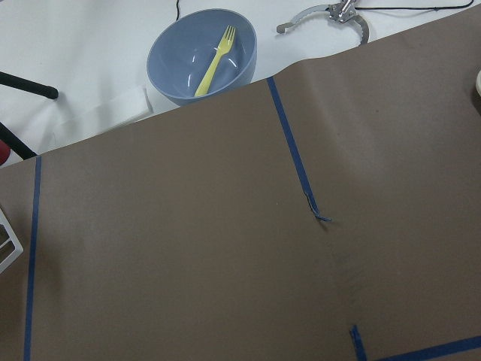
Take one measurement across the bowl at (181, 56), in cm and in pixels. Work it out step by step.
Physical span ~ 19.4 cm
Edge pixels: (147, 72), (255, 36)
Apparent span = sqrt((255 - 147)**2 + (72 - 36)**2) = 114 px
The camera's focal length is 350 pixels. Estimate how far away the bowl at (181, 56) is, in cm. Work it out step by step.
Distance from the camera = focal length * physical span / apparent span = 350 * 19.4 / 114 = 59.6 cm
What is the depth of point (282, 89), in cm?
51.0
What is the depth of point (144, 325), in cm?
42.4
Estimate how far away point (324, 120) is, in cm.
47.5
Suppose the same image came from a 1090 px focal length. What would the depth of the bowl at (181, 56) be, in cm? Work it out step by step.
Distance from the camera = focal length * physical span / apparent span = 1090 * 19.4 / 114 = 185.5 cm
